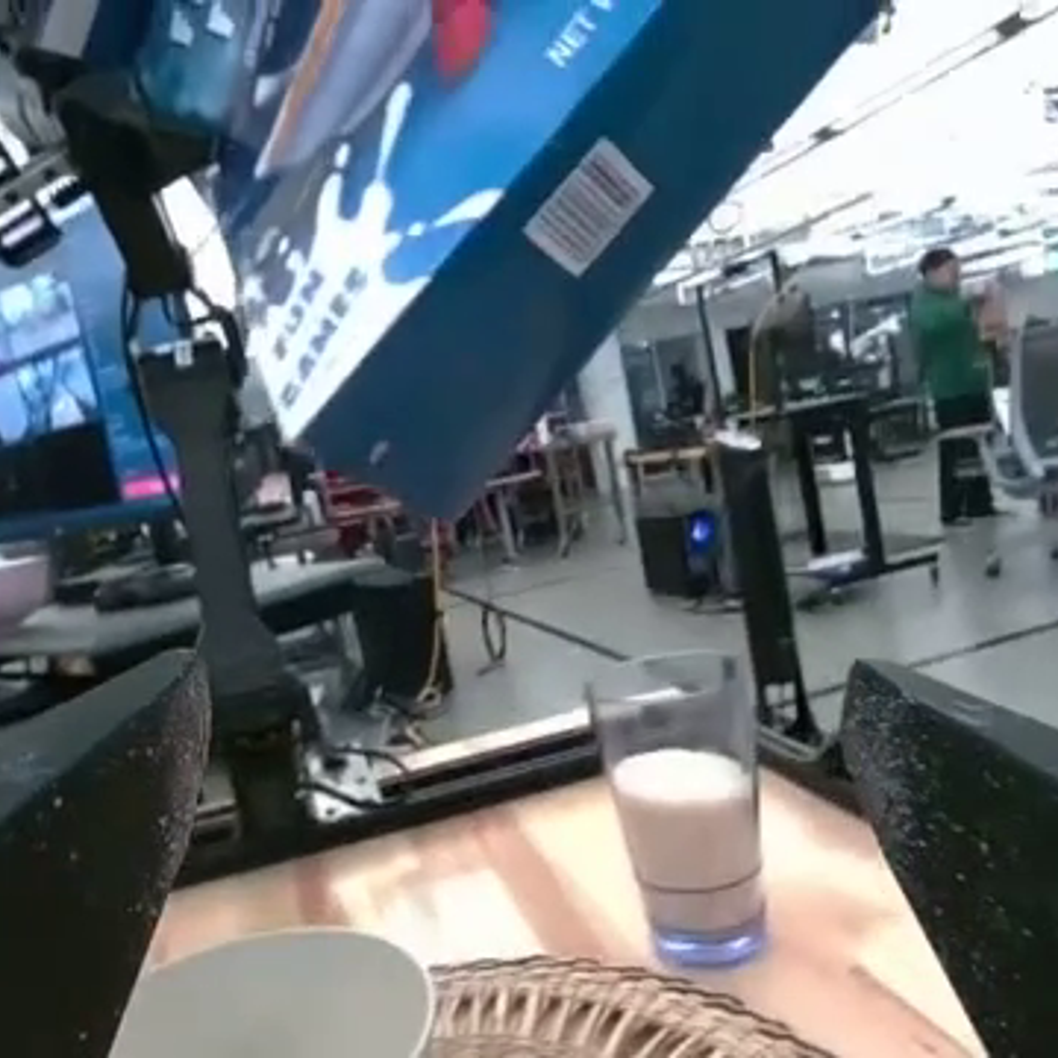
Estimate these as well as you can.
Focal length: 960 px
Q1. Give me the width of the barcode, please. I need it in millimeters. No need to be exact.
A1. About 19 mm.

Q2. depth of the barcode
I need it in millimeters. No need to be exact.
A2. It's about 232 mm away.

Q3. Along its longest axis, how long is the barcode in millimeters? No need to be exact.
A3. Best guess, 28 mm.

